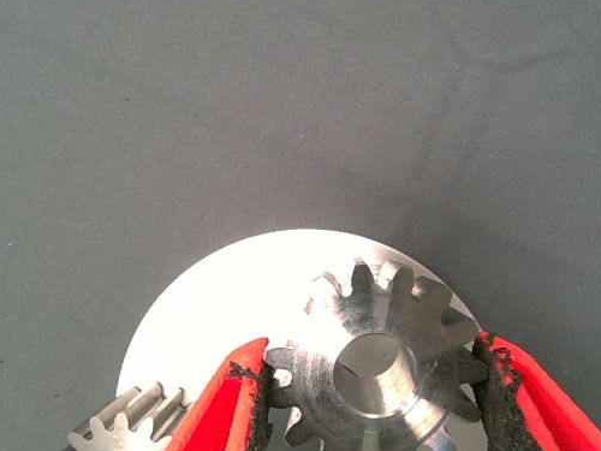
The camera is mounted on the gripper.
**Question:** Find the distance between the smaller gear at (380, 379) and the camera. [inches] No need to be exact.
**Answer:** 3 inches

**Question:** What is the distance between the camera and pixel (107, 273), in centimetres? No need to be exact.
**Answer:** 17 centimetres

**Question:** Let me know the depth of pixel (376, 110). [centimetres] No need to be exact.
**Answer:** 17 centimetres

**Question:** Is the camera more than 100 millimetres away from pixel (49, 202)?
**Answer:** yep

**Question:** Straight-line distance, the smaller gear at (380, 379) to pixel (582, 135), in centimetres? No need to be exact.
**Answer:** 13 centimetres

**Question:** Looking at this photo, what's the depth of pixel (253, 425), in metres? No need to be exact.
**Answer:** 0.07 metres

